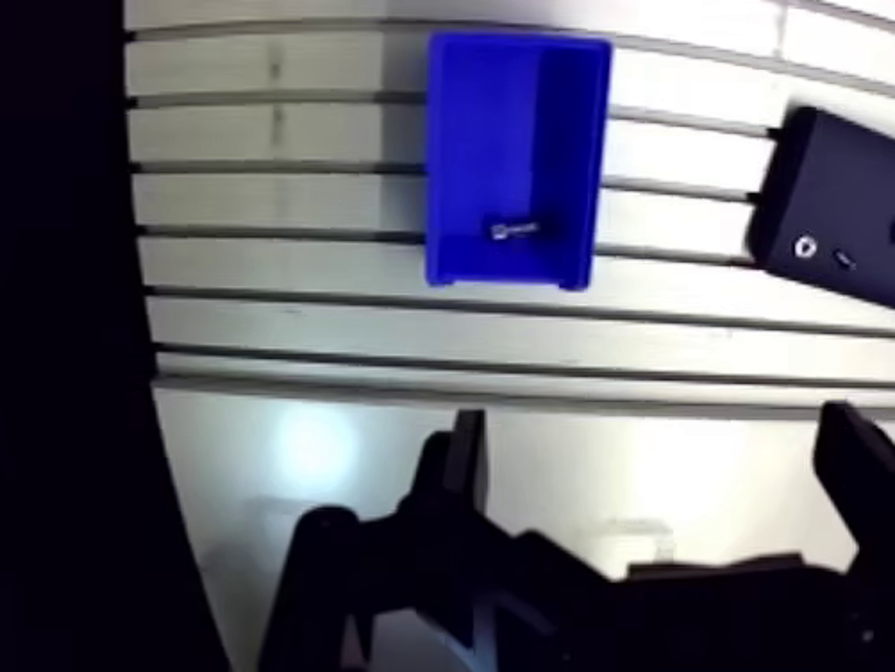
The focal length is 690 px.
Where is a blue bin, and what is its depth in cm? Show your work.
Location: (511, 109)
Edges: (426, 156), (603, 163)
Size in the image = √((603 - 426)² + (163 - 156)²) = 177 px
Actual size ≈ 10.3 cm
Depth = focal length · actual size / size in the image = 690 · 10.3 / 177 = 40.2 cm
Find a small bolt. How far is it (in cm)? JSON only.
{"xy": [518, 226], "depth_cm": 46.8}
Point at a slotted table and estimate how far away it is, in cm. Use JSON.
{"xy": [493, 358], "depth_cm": 52.2}
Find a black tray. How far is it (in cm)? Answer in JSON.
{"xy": [878, 215], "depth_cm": 47.8}
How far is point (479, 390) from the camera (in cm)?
53.6
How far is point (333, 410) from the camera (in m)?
0.522
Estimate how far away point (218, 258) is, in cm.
47.4
